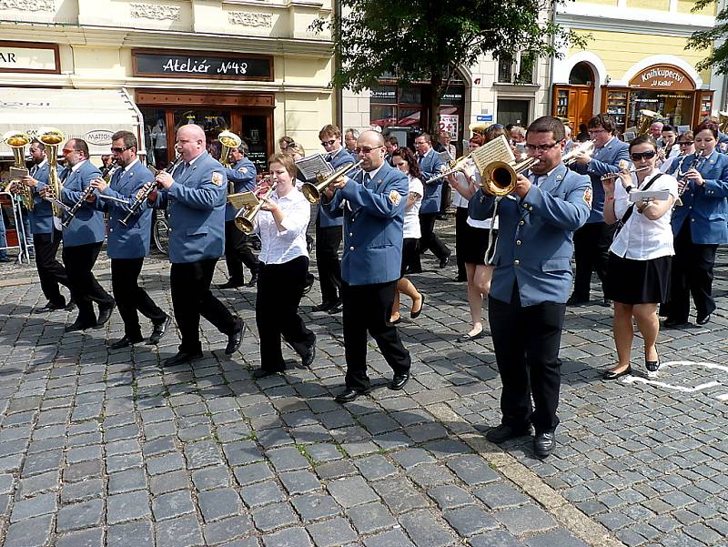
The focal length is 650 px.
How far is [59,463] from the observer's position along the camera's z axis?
4059 mm

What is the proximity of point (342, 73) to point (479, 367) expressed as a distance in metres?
9.69

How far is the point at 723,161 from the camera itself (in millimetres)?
6523

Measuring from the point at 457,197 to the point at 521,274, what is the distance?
14.8ft

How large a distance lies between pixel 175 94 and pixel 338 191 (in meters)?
11.7

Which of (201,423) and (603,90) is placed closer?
(201,423)

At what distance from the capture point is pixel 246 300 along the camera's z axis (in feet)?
26.3

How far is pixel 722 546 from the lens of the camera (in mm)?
3154

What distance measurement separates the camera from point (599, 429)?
438cm

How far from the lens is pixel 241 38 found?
49.6 ft

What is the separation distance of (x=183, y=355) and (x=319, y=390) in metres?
1.45

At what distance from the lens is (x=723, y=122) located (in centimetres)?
1116

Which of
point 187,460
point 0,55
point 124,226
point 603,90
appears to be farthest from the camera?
point 603,90

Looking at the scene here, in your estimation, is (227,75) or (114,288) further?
(227,75)

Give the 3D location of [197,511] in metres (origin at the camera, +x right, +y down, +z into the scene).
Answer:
(-0.90, 1.28, 3.51)

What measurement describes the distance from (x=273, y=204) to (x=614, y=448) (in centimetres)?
289

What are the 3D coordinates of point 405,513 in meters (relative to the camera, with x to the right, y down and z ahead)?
(0.22, 1.27, 3.46)

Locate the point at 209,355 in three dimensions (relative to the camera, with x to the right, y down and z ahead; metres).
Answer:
(-1.42, 0.75, 5.98)

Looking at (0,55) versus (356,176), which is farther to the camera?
(0,55)

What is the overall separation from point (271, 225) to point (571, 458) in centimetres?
280

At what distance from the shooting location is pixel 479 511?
3469mm

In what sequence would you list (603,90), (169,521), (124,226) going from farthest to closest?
(603,90), (124,226), (169,521)

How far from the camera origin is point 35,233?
750 cm
